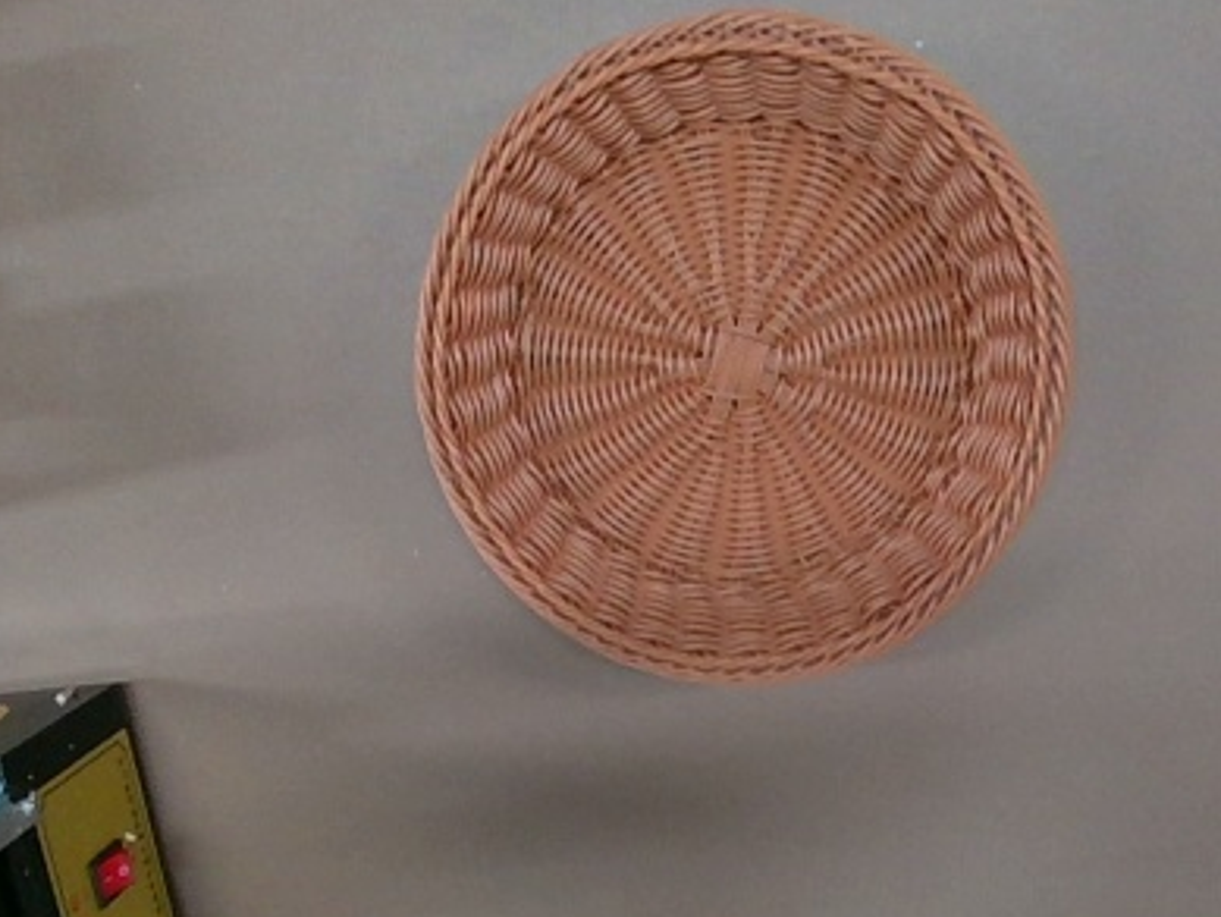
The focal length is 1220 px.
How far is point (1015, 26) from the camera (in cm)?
55.1
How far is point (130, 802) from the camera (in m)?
0.64
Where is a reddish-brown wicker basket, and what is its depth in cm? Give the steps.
Pixel: (748, 328)
Opposite edges: (743, 14), (743, 679)
Apparent size = 679 - 14 = 665 px
Physical size: about 28.9 cm
Distance = focal length * physical size / apparent size = 1220 * 28.9 / 665 = 53.0 cm
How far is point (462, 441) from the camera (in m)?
0.56
